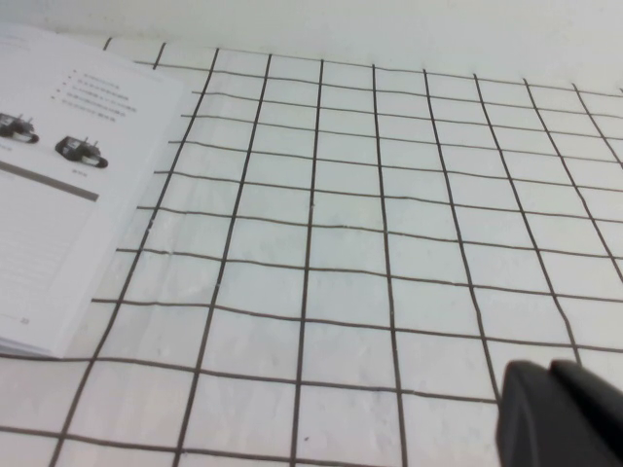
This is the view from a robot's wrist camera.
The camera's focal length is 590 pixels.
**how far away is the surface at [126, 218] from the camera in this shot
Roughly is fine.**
37 centimetres.

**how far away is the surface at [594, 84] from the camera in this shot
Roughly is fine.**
61 centimetres.

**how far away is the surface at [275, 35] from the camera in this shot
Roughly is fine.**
56 centimetres.

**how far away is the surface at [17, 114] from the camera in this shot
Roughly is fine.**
40 centimetres.

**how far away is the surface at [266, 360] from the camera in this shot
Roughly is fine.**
30 centimetres.

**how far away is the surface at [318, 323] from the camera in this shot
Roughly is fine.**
33 centimetres.

